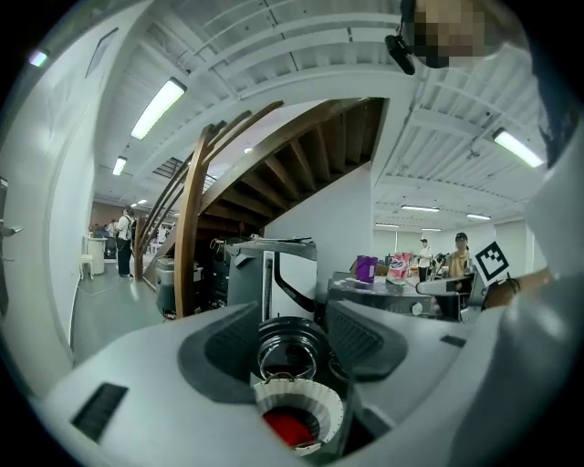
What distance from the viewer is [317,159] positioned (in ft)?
4.879

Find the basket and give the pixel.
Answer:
(275,395)

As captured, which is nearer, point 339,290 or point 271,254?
point 339,290

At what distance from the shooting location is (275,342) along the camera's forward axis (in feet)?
1.810

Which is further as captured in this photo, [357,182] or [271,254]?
[357,182]

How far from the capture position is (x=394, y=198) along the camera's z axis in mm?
3255

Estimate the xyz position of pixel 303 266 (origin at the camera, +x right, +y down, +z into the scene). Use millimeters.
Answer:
(76, 214, 908)

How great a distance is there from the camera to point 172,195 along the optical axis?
1465mm

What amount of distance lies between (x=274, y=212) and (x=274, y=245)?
1425 millimetres

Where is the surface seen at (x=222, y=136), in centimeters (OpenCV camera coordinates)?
(-73.5, -104.2, 116.3)

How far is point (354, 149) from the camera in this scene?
5.100 ft

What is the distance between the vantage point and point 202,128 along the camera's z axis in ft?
4.202

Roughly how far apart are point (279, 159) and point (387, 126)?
1206mm

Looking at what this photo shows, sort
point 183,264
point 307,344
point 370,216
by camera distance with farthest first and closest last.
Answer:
point 370,216 > point 183,264 > point 307,344

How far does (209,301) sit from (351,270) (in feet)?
6.492

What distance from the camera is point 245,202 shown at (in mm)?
1568

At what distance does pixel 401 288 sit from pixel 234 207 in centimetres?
184.4

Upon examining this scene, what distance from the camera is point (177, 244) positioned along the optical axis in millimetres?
1129
